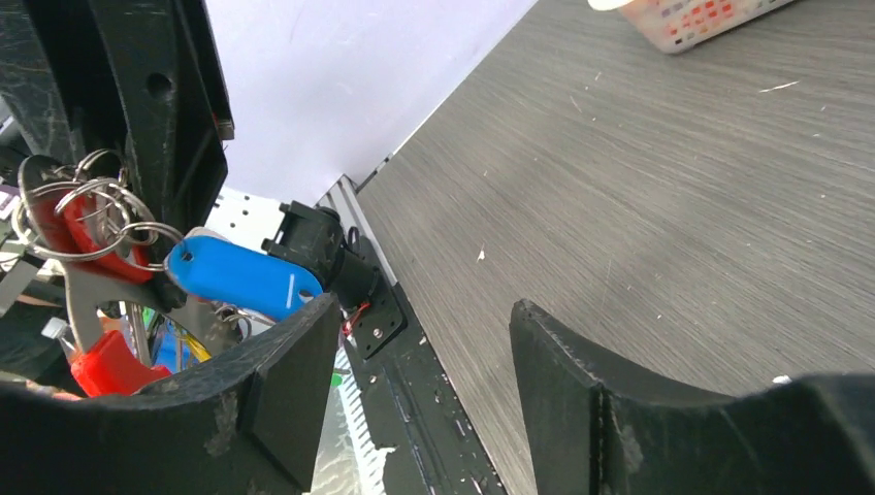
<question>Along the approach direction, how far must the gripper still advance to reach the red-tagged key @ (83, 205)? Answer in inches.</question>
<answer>0.8</answer>
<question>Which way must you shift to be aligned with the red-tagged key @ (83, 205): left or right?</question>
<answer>left</answer>
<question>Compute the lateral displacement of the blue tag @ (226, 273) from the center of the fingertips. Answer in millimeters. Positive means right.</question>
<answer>-58</answer>
